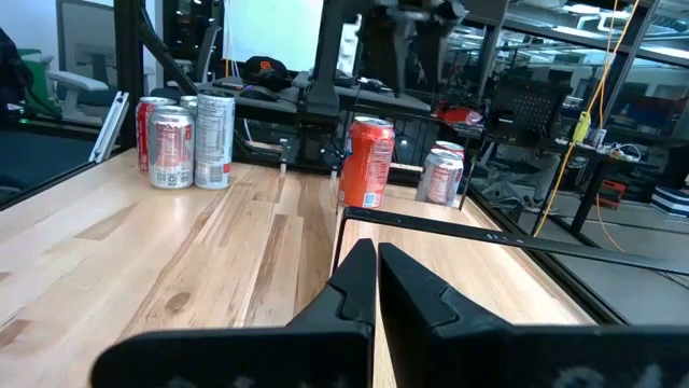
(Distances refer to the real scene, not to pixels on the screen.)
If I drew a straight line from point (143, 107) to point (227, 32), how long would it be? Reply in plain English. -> It's about 2772 mm.
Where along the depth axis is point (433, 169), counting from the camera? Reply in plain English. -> It's 575 mm away.
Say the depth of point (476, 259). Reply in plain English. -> 521 mm or so.
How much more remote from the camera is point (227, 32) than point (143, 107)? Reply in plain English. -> Close to 2380 mm.
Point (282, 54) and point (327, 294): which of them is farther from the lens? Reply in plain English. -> Farther: point (282, 54)
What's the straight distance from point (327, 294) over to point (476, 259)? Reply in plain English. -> 495 mm or so.
